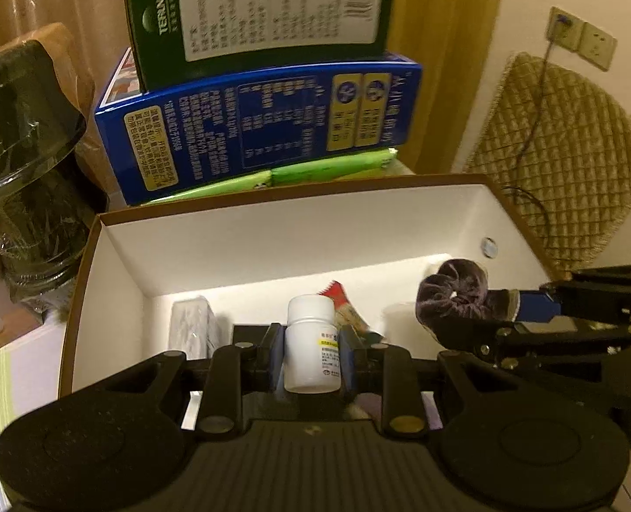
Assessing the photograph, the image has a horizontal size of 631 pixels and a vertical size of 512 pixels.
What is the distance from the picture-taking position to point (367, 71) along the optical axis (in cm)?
23.7

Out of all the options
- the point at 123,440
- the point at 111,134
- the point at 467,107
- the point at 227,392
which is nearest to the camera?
the point at 123,440

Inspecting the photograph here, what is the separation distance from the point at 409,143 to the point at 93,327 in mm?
706

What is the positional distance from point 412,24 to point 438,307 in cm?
53.9

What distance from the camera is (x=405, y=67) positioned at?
0.807 feet

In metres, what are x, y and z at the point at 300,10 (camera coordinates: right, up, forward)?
(-0.010, 0.175, 0.184)

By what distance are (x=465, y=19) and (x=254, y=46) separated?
0.598 metres

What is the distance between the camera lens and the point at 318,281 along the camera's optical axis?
1.055 feet

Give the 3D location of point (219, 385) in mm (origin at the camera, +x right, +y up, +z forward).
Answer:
(-24, -33, 76)

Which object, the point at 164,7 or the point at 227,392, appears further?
the point at 164,7

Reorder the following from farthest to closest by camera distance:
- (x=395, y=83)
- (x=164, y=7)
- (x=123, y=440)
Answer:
(x=395, y=83), (x=164, y=7), (x=123, y=440)

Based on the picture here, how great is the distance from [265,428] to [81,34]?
1239 millimetres

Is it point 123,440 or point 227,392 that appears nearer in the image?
point 123,440

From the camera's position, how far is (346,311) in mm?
268

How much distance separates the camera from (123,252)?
0.792 feet

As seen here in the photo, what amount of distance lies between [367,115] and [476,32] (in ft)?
1.900

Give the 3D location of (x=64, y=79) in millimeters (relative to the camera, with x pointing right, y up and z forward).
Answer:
(-186, 131, 160)

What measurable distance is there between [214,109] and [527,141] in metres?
0.698

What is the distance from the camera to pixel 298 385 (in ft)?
0.416

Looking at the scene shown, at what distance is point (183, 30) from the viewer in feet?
0.538

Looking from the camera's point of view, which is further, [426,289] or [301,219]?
[301,219]

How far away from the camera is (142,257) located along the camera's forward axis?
25.3 centimetres

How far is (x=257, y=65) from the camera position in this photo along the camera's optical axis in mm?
207
